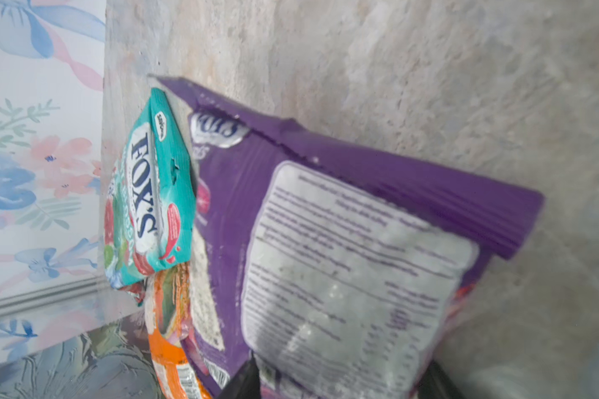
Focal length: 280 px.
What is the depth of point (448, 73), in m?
0.08
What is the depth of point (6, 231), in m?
0.53
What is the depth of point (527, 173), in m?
0.07
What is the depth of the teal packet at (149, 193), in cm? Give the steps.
Actual span ≈ 13.4 cm
Endpoints: (148, 275), (151, 91)
Apparent span = √((151 − 148)² + (275 − 91)²) = 184 px
Distance from the camera = focal length × actual span / apparent span = 280 × 13.4 / 184 = 20.4 cm
